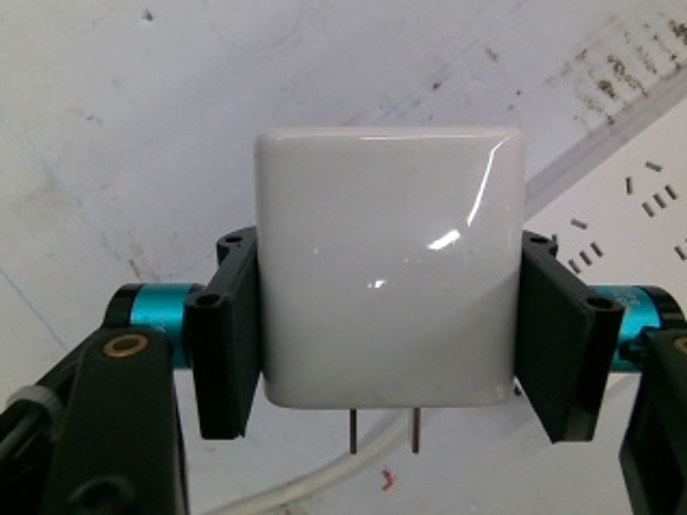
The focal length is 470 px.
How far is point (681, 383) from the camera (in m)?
0.063
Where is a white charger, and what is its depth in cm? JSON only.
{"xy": [391, 202], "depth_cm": 8.9}
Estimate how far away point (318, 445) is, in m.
0.245
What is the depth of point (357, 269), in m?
0.091
